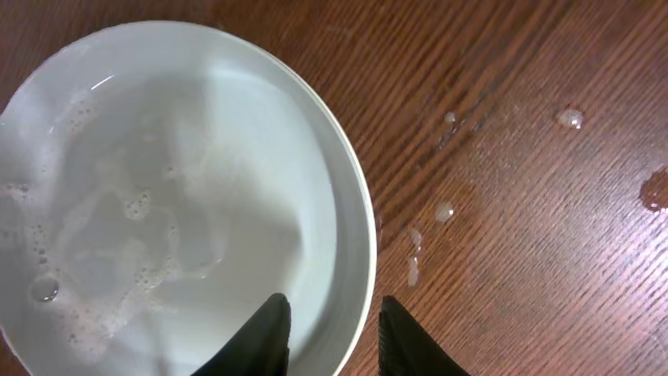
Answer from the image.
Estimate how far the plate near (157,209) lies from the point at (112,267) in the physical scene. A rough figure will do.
4 cm

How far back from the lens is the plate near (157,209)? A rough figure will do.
16 cm

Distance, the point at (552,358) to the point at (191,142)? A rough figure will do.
18 cm

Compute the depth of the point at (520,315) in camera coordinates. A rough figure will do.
14 cm

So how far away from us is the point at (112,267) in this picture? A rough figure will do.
17 cm

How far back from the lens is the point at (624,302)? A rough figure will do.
13 cm

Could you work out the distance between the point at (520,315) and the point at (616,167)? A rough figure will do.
7 cm

